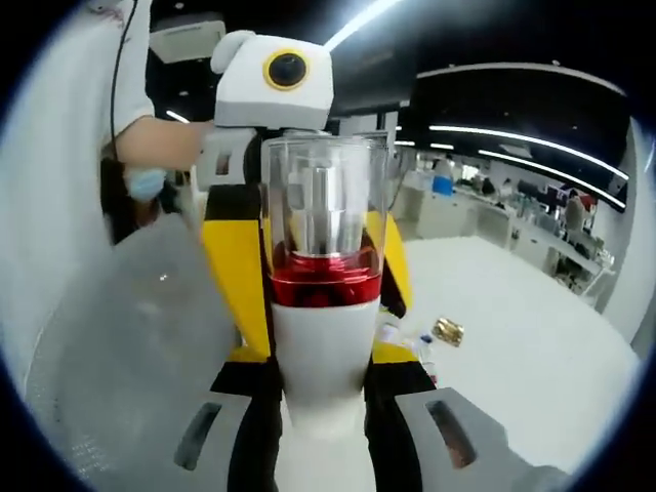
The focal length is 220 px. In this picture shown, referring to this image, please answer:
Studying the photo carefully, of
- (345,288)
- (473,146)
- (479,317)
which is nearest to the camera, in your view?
(345,288)

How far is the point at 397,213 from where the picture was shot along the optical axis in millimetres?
3597

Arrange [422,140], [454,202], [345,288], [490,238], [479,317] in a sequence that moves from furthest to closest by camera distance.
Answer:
[422,140]
[454,202]
[490,238]
[479,317]
[345,288]

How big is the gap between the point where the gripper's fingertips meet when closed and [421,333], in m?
0.289

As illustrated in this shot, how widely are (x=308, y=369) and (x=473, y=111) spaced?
5017mm

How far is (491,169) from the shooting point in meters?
4.052

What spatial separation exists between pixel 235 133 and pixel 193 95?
4.856 m

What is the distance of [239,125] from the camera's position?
0.378 ft

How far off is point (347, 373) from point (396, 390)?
21 millimetres

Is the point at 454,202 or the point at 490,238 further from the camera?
the point at 454,202

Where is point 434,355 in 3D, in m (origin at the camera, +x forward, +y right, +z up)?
(0.294, 0.181, -0.178)

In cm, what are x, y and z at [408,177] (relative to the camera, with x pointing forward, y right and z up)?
(323.5, 137.2, 113.6)

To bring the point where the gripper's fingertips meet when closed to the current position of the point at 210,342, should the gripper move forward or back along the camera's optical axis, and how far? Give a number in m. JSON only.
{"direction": "forward", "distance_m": 0.143}

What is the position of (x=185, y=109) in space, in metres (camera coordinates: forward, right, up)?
(3.249, -3.008, 2.986)

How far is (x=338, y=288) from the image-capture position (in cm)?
6.8

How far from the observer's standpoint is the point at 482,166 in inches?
166.01

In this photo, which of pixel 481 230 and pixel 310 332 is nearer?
pixel 310 332

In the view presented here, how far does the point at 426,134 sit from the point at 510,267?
5522 mm

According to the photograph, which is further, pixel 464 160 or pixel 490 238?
pixel 464 160

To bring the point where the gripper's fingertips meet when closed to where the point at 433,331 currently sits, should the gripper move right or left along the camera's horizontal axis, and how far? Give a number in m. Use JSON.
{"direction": "right", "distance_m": 0.191}

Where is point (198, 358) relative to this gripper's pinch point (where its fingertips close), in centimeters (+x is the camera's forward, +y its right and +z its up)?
(11.0, -18.7, -10.0)

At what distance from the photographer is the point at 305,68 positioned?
9.7 centimetres

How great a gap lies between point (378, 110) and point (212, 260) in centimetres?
63.4

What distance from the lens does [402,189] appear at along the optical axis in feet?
11.089

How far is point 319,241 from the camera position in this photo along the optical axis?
6.6 centimetres

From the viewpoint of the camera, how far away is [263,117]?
116 mm
